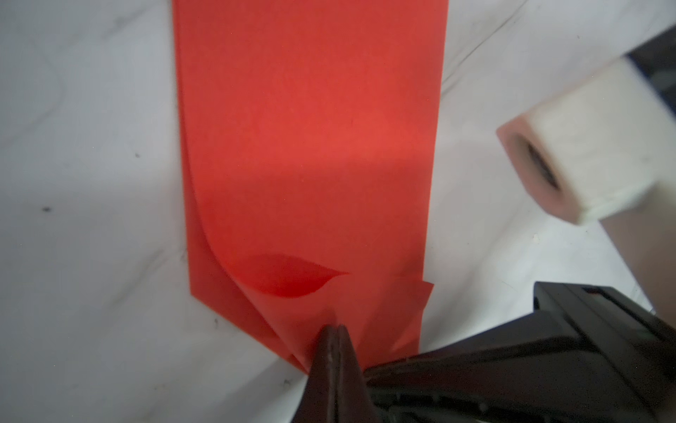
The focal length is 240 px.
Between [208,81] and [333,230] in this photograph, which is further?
[333,230]

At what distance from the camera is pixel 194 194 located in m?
0.072

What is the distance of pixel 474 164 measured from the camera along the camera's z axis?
133 mm

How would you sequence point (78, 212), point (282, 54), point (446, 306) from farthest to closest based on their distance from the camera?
1. point (446, 306)
2. point (282, 54)
3. point (78, 212)

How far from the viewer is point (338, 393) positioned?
0.063 metres

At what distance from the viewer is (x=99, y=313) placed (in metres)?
0.065

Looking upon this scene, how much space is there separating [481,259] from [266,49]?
0.495 feet

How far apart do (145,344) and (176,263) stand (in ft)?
0.077

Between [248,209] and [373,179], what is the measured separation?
0.171 ft

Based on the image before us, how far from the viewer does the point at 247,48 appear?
76 millimetres

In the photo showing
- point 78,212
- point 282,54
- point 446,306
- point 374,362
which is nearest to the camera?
point 78,212

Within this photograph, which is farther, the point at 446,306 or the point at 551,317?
the point at 446,306

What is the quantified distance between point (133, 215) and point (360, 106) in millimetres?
84

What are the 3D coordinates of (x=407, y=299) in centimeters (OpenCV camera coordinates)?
(3.6, 4.2, 11.5)

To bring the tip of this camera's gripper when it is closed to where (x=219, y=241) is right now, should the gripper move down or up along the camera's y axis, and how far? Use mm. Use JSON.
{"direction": "up", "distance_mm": 40}

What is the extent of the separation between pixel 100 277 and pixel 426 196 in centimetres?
12.3

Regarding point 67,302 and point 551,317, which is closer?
point 67,302

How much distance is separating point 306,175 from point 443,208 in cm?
7.7

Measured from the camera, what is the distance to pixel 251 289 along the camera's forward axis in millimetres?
82

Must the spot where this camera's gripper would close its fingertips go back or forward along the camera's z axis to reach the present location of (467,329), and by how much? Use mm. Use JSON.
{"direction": "forward", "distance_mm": 48}

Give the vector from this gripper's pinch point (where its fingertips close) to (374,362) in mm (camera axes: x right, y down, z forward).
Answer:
(19, 16, 14)

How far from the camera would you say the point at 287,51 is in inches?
3.21

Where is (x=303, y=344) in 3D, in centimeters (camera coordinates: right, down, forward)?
(-1.2, 4.9, 9.0)

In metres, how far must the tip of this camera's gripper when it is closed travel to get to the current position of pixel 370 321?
0.021

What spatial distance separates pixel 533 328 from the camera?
8.6 centimetres

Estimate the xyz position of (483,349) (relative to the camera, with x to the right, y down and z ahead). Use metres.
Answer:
(0.054, 0.049, 0.086)

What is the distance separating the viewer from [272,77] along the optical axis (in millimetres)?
80
